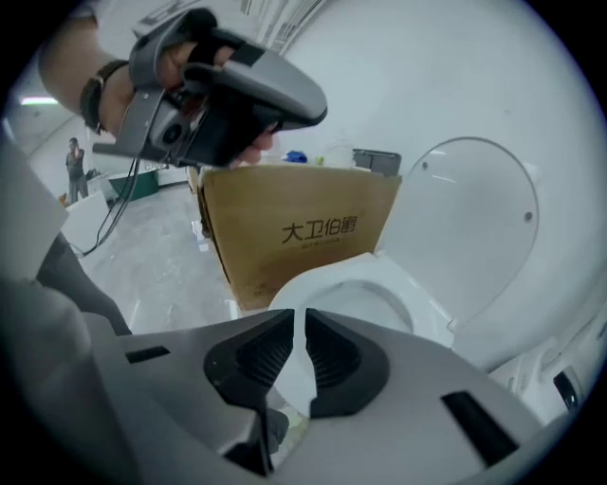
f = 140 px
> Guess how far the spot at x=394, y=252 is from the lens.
41.2 centimetres.
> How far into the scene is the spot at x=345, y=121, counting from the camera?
84.6 centimetres.
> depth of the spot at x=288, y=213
47.3 centimetres.
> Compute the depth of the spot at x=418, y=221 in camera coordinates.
32.9 centimetres.
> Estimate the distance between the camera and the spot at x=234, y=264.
49.3 centimetres.
